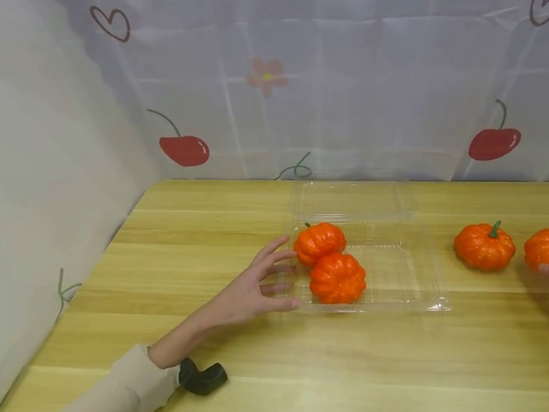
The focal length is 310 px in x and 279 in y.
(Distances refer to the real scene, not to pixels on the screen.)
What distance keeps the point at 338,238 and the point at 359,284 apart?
0.263 feet

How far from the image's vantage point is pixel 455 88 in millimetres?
472

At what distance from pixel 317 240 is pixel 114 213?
15.90 inches

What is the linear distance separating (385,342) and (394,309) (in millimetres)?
53

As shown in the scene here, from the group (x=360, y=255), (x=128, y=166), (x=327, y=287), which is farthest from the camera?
(x=128, y=166)

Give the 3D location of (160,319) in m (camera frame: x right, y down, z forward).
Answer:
(-0.161, 0.182, 0.474)

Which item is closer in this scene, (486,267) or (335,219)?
(486,267)

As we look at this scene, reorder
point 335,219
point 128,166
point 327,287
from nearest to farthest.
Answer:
point 327,287
point 335,219
point 128,166

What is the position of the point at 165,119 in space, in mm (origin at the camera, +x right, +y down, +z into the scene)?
(-199, -178, 609)

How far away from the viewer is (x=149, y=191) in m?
0.705

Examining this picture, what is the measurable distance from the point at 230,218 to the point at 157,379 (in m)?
0.326

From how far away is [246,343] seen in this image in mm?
439

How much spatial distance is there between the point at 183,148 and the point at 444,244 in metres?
0.537

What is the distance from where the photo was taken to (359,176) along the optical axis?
641 millimetres

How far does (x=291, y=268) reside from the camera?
478mm

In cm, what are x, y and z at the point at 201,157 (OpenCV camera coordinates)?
(-15.1, -11.2, 67.5)

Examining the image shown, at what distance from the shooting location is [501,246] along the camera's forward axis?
1.381 feet

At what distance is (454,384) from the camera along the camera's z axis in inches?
13.75

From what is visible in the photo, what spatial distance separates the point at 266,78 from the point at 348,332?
45.4 cm

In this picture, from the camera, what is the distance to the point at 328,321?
0.441 meters

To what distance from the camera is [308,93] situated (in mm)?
532

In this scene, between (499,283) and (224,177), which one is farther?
(224,177)

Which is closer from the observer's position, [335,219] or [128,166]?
[335,219]
